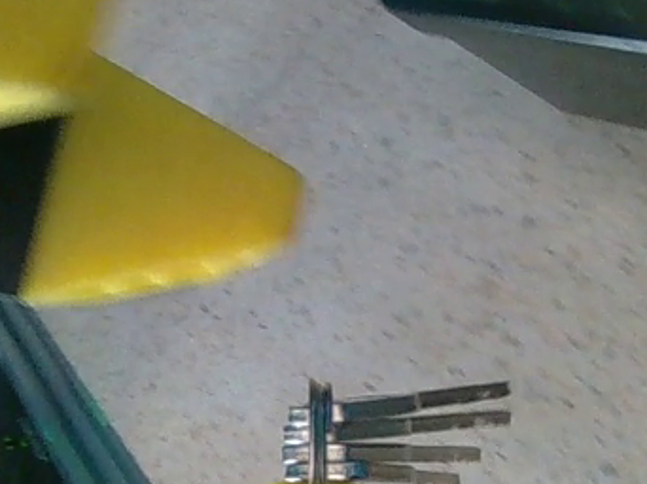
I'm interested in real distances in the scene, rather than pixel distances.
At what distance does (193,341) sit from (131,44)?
8.39 inches

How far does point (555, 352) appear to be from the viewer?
0.220 meters

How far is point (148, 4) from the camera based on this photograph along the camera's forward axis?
0.457 metres

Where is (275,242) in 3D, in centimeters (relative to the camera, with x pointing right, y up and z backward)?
(-1.0, 0.0, -14.7)

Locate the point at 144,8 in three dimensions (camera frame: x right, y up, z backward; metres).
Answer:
(-0.112, 0.146, -0.460)

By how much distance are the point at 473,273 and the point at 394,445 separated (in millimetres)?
148

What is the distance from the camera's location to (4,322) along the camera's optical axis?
51.4cm

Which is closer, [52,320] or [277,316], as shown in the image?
[277,316]

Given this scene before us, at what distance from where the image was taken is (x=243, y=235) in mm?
148

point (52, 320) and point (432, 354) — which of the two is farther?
point (52, 320)

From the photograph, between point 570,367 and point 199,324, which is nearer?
point 570,367

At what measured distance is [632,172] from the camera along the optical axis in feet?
0.702

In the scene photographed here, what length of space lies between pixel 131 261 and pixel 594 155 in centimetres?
14.4

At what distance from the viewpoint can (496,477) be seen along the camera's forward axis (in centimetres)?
22.5

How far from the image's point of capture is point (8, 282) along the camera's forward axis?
6.20 inches

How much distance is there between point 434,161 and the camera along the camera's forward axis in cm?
26.8

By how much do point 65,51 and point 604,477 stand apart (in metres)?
0.189

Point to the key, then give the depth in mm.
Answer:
[413,426], 105 mm
